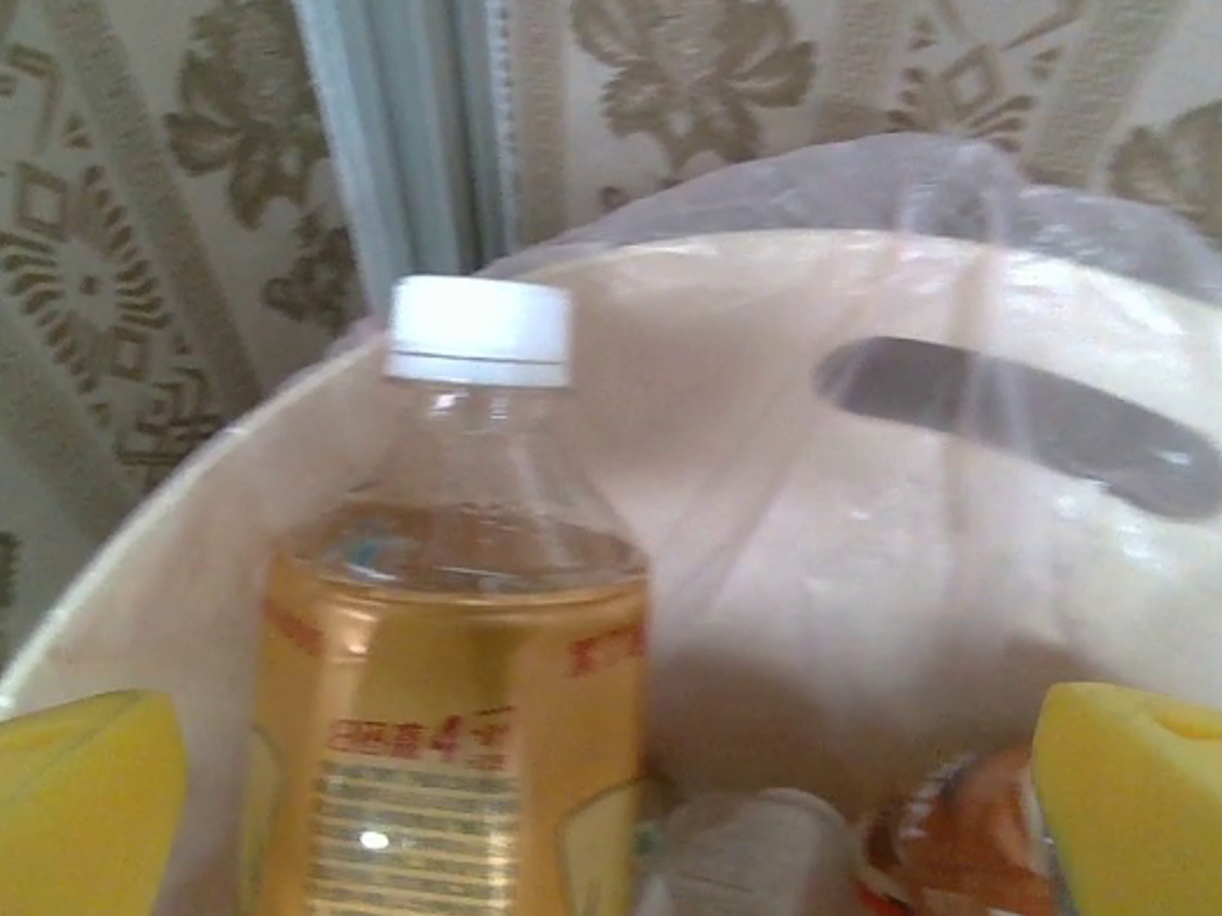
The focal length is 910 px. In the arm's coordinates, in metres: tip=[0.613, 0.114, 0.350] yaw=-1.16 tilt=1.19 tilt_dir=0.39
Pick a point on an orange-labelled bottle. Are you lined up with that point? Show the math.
Orange-labelled bottle: pixel (447, 699)
Where the gripper would land if it went straight down: (595, 878)
Offset right in the image ≈ -0.021 m
Offset up in the image ≈ 0.017 m
Image right, in the arm's axes = (cos(yaw), sin(yaw)) = (cos(-1.16), sin(-1.16)) = (0.399, -0.917)
Image up, in the arm's axes = (-sin(yaw), cos(yaw)) = (0.917, 0.399)
Move = offset right × image right + offset up × image up = -0.021 × (0.399, -0.917) + 0.017 × (0.917, 0.399) = (0.007, 0.026) m
Goal = tip + move = (0.613, 0.114) + (0.007, 0.026) = (0.620, 0.140) m
Distance to move = √(0.007² + 0.026²) = 0.027 m
Lined up (within 0.02 m)? 0.027 ≥ 0.02, so no
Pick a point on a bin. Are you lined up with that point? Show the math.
Bin: pixel (769, 272)
Where the gripper would land if it went straight down: (595, 878)
Offset right in the image ≈ 0.036 m
Offset up in the image ≈ 0.105 m
Image right, in the arm's axes = (cos(yaw), sin(yaw)) = (cos(-1.16), sin(-1.16)) = (0.399, -0.917)
Image up, in the arm's axes = (-sin(yaw), cos(yaw)) = (0.917, 0.399)
Move = offset right × image right + offset up × image up = 0.036 × (0.399, -0.917) + 0.105 × (0.917, 0.399) = (0.111, 0.009) m
Goal = tip + move = (0.613, 0.114) + (0.111, 0.009) = (0.724, 0.123) m
Distance to move = √(0.111² + 0.009²) = 0.111 m
Lined up (within 0.02 m)? 0.111 ≥ 0.02, so no
